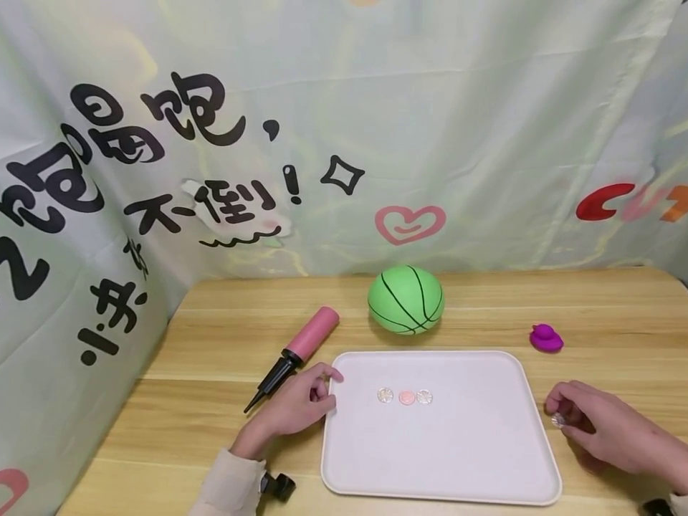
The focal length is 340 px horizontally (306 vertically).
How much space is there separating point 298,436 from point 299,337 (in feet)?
0.548

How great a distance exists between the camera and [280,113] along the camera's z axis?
0.463 metres

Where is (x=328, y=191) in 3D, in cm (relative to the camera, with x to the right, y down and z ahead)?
(-2.6, -12.3, 56.2)

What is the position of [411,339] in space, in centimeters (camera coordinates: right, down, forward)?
(12.1, 16.2, 60.1)

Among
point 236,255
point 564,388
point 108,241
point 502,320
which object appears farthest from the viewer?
point 236,255

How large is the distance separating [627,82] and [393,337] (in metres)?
0.508

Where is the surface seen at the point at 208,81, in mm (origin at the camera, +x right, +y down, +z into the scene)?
(-170, -245, 422)

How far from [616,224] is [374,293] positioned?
0.429m

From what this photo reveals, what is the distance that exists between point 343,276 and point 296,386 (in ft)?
1.067

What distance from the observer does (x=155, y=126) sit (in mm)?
496

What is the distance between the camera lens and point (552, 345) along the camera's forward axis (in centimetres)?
54.1

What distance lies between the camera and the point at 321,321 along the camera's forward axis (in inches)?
24.28

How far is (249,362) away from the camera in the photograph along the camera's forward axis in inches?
24.38

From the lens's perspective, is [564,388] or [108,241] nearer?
[564,388]

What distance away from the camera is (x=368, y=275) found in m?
0.753

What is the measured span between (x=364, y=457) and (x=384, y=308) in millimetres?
235

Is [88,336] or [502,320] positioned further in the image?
[502,320]

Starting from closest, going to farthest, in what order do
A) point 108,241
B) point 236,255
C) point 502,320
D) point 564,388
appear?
1. point 564,388
2. point 108,241
3. point 502,320
4. point 236,255

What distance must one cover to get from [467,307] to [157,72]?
0.639 metres

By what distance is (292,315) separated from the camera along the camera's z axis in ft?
2.249

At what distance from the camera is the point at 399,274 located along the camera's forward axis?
55.7 cm

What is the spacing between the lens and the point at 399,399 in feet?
1.722

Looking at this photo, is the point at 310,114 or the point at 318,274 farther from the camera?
the point at 318,274
